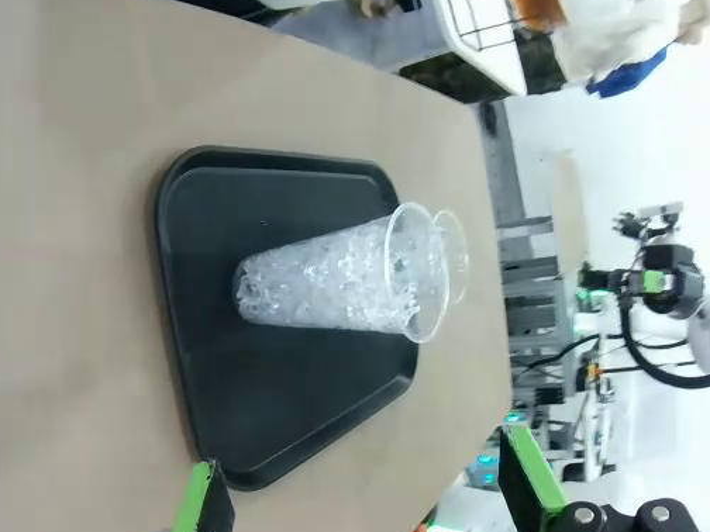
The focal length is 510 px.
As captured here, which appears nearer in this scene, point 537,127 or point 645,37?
point 645,37

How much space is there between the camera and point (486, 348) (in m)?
0.862

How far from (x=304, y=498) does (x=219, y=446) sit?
0.125 m

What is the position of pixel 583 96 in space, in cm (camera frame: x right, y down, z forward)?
(186.4, -142.7, 375.4)

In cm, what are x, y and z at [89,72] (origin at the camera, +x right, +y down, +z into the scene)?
(-17.6, -13.3, 29.3)

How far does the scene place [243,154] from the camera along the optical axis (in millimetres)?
388

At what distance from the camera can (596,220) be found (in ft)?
12.767

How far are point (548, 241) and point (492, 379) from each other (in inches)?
136.88

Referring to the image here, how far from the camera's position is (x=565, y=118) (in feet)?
12.712

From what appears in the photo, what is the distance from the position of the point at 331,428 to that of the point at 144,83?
0.342m

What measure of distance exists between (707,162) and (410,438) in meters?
3.986

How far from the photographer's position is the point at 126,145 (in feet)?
1.041

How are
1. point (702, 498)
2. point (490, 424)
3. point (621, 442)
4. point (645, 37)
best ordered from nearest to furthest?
point (490, 424) → point (645, 37) → point (621, 442) → point (702, 498)

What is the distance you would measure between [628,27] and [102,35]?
221.1 cm

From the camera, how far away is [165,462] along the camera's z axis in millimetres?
317

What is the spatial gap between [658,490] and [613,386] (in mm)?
2064

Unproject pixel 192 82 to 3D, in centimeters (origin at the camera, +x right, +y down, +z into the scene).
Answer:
(-12.7, -14.6, 37.0)

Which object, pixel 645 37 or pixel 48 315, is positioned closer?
pixel 48 315

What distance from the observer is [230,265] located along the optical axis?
0.389m

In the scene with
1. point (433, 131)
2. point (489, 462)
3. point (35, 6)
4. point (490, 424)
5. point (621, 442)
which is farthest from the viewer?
point (489, 462)

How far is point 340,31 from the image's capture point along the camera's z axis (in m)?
2.164

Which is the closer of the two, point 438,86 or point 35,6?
point 35,6

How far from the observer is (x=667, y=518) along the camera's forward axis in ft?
0.272
